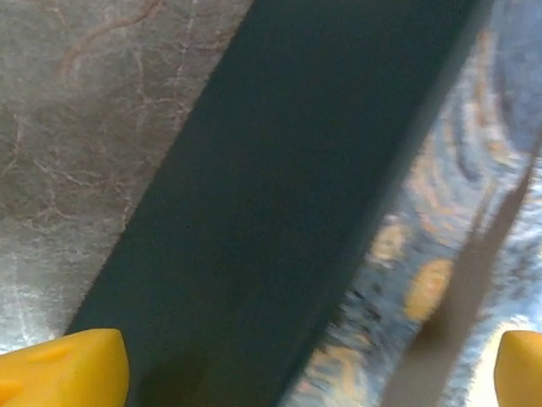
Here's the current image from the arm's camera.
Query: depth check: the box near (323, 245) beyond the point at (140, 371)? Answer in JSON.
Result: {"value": false}
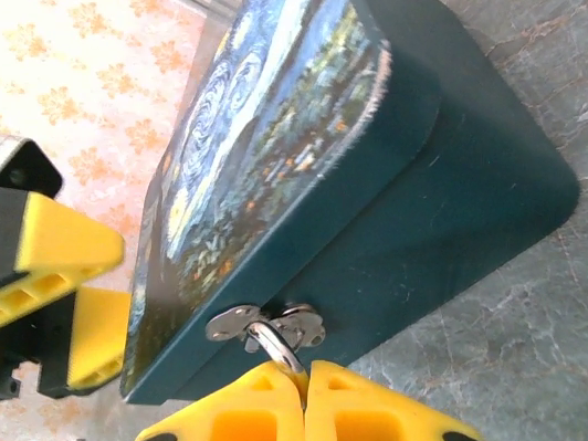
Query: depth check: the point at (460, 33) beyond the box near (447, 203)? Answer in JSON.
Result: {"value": true}
